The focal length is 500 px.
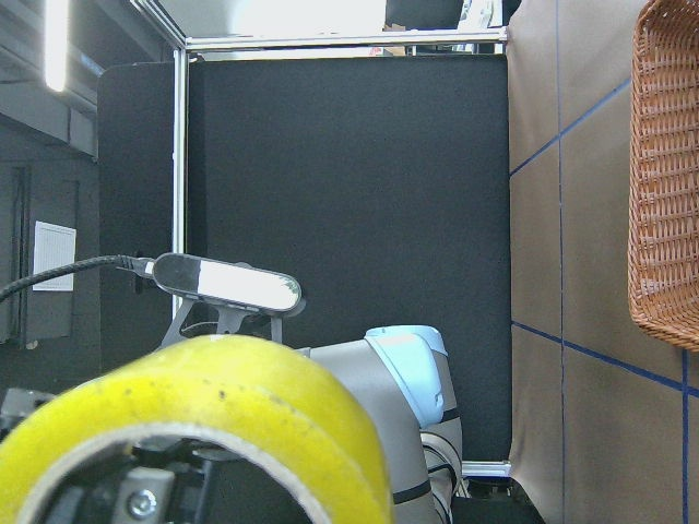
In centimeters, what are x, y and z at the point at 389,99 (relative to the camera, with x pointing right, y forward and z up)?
(11.2, 147.7, 47.0)

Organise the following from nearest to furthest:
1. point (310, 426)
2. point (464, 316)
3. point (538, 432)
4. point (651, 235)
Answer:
1. point (310, 426)
2. point (651, 235)
3. point (538, 432)
4. point (464, 316)

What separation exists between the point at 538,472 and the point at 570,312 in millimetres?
436

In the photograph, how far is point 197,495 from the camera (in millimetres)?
157

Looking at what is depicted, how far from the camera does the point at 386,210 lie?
1.466 metres

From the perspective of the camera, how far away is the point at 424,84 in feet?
4.813

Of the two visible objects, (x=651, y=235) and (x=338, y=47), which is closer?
(x=651, y=235)

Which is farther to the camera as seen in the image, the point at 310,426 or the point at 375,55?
the point at 375,55

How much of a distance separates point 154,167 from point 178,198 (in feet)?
0.495

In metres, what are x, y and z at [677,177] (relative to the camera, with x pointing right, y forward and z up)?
(0.347, 0.534, 0.088)

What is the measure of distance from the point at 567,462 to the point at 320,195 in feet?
3.045

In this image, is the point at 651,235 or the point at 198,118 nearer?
the point at 651,235

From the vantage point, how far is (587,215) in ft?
2.800

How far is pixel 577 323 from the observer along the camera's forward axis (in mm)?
897

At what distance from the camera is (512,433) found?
54.57 inches

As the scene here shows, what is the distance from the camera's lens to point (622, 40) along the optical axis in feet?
2.383

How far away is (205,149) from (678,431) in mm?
1354

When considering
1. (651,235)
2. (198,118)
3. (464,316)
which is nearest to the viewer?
(651,235)

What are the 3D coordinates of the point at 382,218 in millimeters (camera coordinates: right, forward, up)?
(93, 1466, 121)

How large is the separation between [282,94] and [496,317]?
90.1 centimetres

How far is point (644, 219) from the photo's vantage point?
21.64 inches

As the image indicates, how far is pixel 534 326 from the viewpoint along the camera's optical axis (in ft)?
3.818

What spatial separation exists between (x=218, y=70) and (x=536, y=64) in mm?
915
